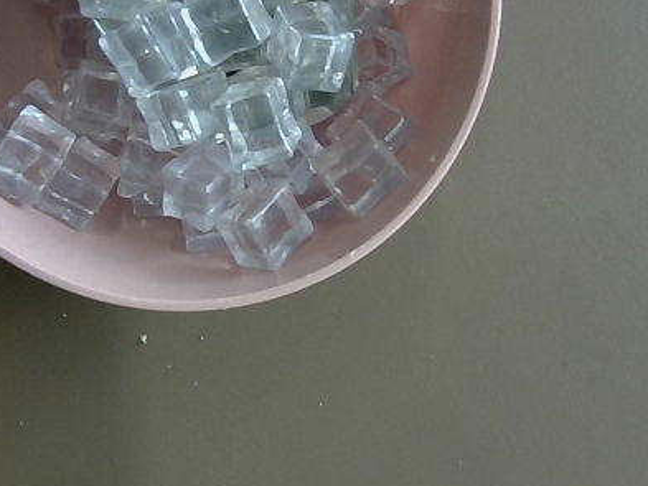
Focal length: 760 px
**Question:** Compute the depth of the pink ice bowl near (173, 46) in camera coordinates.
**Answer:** roughly 0.241 m

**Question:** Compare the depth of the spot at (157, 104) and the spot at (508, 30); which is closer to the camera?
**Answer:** the spot at (157, 104)

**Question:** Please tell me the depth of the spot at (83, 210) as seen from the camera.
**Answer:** roughly 0.272 m

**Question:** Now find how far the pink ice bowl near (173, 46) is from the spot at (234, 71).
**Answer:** roughly 0.021 m

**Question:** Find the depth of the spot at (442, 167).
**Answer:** roughly 0.244 m

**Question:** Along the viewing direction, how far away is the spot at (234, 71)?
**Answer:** roughly 0.246 m

